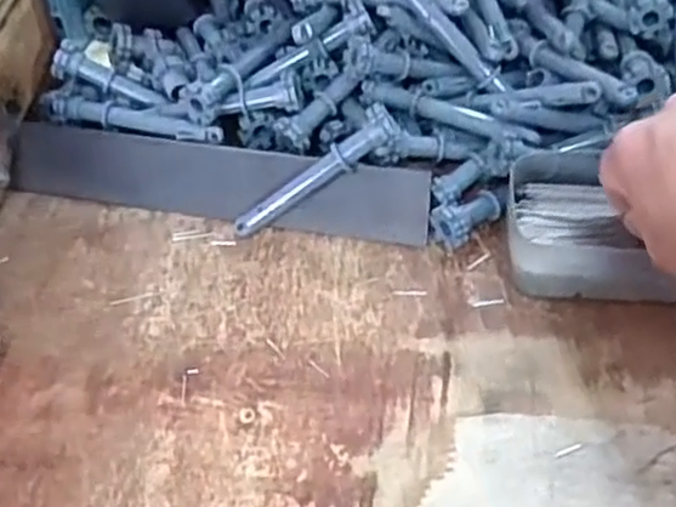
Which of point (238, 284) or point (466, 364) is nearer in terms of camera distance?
point (466, 364)

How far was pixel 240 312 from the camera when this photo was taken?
1.260ft

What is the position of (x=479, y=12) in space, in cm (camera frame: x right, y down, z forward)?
(7.9, -13.3, 45.4)

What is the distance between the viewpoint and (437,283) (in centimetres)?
38.8

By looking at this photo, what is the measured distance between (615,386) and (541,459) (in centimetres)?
4.9

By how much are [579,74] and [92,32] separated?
293 mm

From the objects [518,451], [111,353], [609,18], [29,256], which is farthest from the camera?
[609,18]

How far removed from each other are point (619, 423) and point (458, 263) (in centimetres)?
10.5

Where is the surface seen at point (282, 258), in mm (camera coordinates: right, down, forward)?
(-28, 3, 403)

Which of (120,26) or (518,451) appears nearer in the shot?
(518,451)

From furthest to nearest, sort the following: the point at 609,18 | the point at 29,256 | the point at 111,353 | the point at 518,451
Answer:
1. the point at 609,18
2. the point at 29,256
3. the point at 111,353
4. the point at 518,451

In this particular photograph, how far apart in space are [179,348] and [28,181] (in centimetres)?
15.0

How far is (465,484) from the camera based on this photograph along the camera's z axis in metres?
0.324

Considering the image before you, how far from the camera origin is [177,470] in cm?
33.3

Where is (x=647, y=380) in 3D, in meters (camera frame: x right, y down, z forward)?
(0.132, 0.054, 0.350)

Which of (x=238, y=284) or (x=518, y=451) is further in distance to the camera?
(x=238, y=284)

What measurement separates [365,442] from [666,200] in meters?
0.150

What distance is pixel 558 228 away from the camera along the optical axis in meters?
0.381

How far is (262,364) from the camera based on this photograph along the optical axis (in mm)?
364

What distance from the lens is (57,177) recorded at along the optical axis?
0.459 meters

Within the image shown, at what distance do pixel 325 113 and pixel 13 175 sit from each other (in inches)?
6.85

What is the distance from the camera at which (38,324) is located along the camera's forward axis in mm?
384

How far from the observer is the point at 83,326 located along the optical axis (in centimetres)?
38.1
